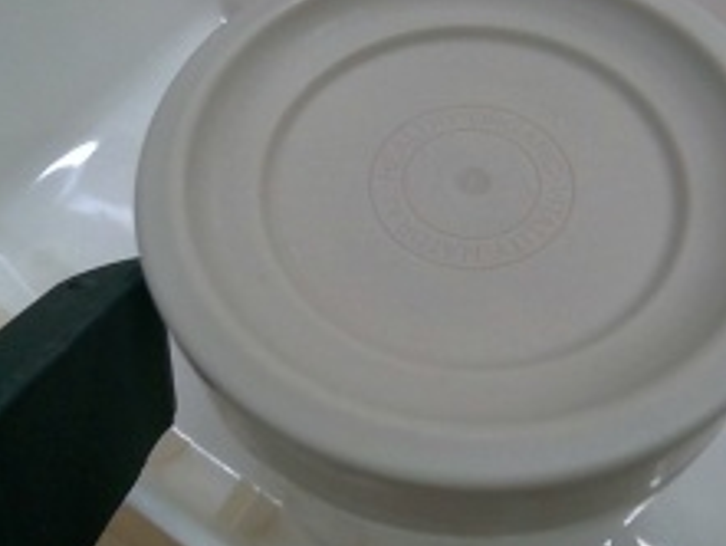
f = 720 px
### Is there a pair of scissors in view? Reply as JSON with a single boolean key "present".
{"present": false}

### distance camera the spot at (57, 277)
Give it in centimeters. Format: JSON
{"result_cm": 19}

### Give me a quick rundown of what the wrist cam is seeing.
A round off-white object fills most of the frame, with raised rings and a faint ring of lettering on its flat face. A dark green gripper finger comes in from the left, next to the object's edge. Behind it is a glossy white surface with bright reflections, and the image is a bit blurry.

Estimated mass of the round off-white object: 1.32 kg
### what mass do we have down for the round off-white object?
1.32 kg

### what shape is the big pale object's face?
round, like a disc

### How far is the lidded white round container located at (474, 238) from where the picture was taken (centimeters)? Format: JSON
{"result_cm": 8}

### Quick check: how far is the spot at (126, 531) from the lidded white round container located at (474, 238) (centimeters)? Format: JSON
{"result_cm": 11}

